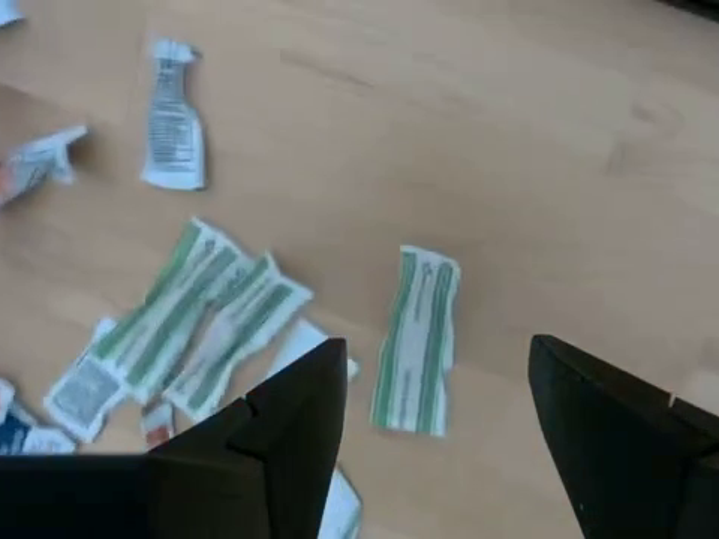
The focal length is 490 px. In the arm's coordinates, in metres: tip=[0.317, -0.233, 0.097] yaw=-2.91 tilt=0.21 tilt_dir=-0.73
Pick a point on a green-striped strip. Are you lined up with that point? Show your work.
Green-striped strip: at (279, 294)
Spot straight below the gripper: (441, 275)
Gap right in the picture: about -0.069 m
Gap up in the picture: about -0.009 m
Picture right, in the arm's axes = (cos(yaw), sin(yaw)) = (cos(-2.91), sin(-2.91)) = (-0.973, -0.230)
Picture up, in the arm's axes = (-sin(yaw), cos(yaw)) = (0.230, -0.973)
Move = gap right * picture right + gap up * picture up = -0.069 * (-0.973, -0.230) + (-0.009) * (0.230, -0.973) = (0.065, 0.025) m
New position = tip + move = (0.317, -0.233) + (0.065, 0.025) = (0.382, -0.208) m
Length of the move = sqrt(0.065^2 + 0.025^2) = 0.070 m
Lined up (within 0.02 m)? 0.070 >= 0.02, so no
